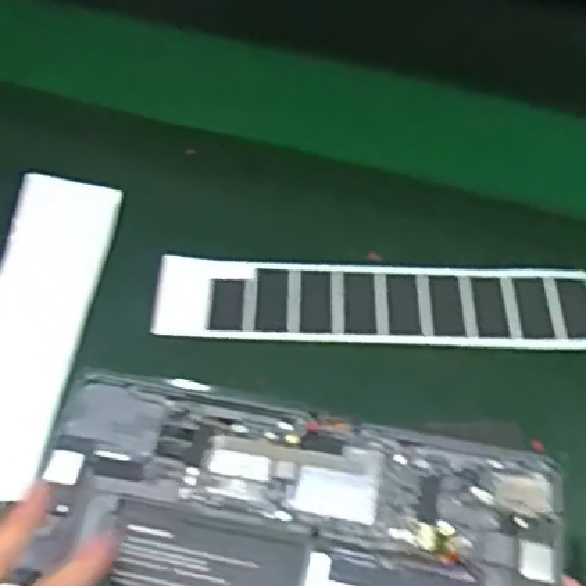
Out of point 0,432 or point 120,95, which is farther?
point 120,95

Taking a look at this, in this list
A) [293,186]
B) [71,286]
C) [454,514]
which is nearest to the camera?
[454,514]

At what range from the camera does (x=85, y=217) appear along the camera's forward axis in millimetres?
514

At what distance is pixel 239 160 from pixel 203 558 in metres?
0.289

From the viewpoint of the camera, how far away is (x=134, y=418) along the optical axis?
42.6 cm

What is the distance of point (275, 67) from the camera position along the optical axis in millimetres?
666

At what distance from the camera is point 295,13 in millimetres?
858

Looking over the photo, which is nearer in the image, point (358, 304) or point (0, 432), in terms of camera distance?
point (0, 432)

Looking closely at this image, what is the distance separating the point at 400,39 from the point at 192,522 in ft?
2.031

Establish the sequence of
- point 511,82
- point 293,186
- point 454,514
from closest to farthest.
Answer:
point 454,514 → point 293,186 → point 511,82

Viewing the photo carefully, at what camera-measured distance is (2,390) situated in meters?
0.449

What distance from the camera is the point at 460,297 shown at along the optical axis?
0.500 m

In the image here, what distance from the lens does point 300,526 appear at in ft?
1.294

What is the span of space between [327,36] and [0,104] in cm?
38.2

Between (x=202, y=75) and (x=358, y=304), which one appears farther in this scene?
(x=202, y=75)

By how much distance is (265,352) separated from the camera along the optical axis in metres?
0.476

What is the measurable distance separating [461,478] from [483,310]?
0.406ft

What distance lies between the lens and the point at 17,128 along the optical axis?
0.630m

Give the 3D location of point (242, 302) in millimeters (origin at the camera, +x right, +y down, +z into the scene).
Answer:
(-31, 5, 495)

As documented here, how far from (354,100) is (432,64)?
8.61 inches

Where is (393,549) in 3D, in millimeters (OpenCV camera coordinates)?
(48, 122, 388)

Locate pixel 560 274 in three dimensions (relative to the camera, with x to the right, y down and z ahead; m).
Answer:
(0.171, -0.012, 0.509)

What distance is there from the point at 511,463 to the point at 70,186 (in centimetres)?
31.7
